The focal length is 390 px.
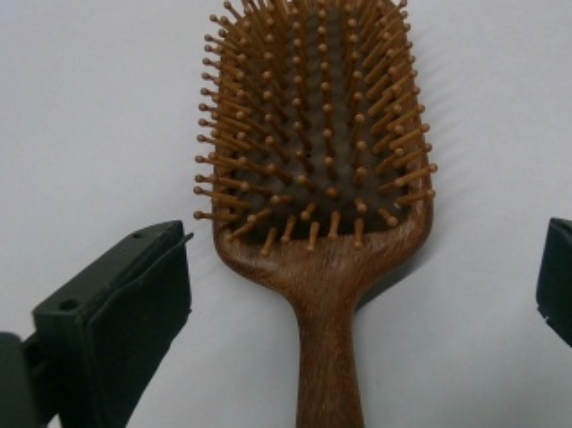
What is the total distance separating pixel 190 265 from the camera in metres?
0.163

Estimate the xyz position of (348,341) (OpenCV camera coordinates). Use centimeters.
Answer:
(2.0, 4.1, 12.4)

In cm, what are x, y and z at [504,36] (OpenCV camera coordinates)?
(9.6, -7.8, 16.2)

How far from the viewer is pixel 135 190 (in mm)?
184

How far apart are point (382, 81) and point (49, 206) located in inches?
6.41

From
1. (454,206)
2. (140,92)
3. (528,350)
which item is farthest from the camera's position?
(140,92)

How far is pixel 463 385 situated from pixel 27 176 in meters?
0.216

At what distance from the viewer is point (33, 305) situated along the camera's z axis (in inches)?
6.95

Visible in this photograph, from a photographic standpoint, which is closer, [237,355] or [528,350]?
[528,350]

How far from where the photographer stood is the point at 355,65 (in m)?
0.146

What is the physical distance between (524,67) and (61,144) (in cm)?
22.1

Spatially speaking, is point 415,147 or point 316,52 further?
point 316,52

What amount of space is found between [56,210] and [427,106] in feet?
0.577

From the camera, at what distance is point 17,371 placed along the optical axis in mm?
56

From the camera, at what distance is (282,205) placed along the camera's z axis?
0.133 m

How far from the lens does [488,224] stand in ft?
0.450

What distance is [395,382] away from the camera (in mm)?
128

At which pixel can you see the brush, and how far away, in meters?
(323,178), 0.134 meters
